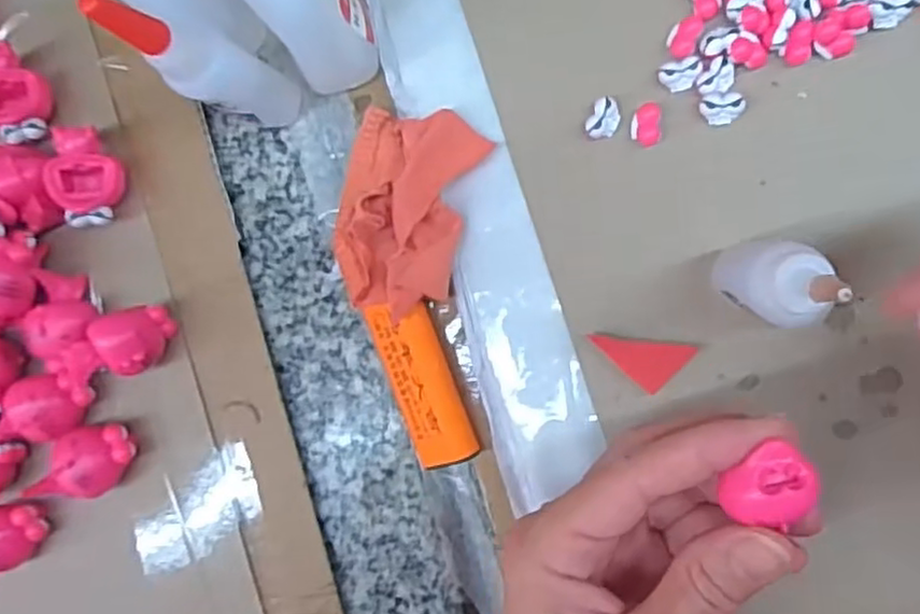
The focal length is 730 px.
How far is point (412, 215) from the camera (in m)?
0.252
